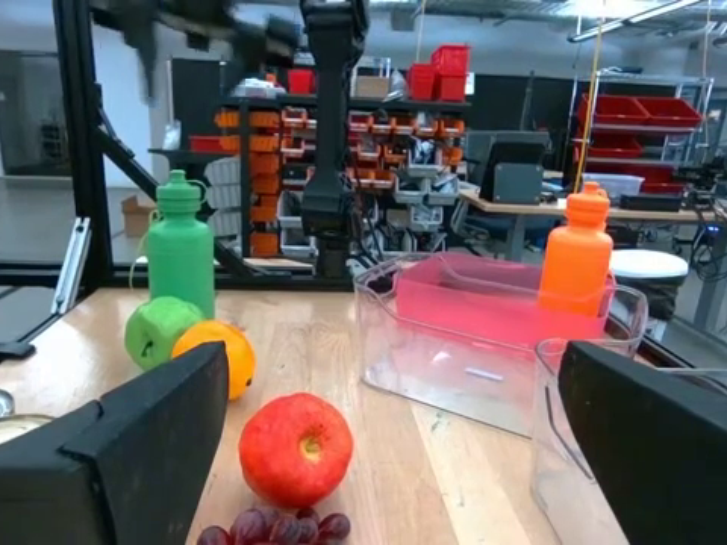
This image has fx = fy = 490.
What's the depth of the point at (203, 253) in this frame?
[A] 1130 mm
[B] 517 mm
[B] 517 mm
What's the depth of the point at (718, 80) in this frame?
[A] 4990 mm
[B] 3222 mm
[A] 4990 mm
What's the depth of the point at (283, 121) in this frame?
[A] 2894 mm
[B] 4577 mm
[A] 2894 mm
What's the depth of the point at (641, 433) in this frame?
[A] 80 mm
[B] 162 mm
[A] 80 mm
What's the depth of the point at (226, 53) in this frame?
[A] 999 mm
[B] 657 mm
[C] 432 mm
[C] 432 mm
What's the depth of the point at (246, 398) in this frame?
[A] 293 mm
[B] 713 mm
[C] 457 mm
[C] 457 mm
